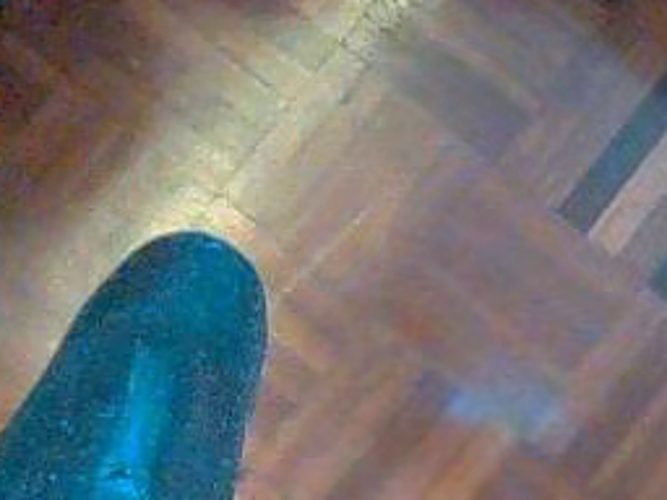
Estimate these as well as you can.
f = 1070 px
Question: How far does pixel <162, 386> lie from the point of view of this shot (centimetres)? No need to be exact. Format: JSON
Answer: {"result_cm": 7}

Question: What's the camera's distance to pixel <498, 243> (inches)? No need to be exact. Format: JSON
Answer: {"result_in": 26}

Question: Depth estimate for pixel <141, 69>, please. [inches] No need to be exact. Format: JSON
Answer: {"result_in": 27}

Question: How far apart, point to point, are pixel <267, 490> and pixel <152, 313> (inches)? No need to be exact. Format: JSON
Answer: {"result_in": 24}

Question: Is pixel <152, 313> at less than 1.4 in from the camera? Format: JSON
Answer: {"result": false}

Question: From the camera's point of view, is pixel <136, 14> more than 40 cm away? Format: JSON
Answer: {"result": true}

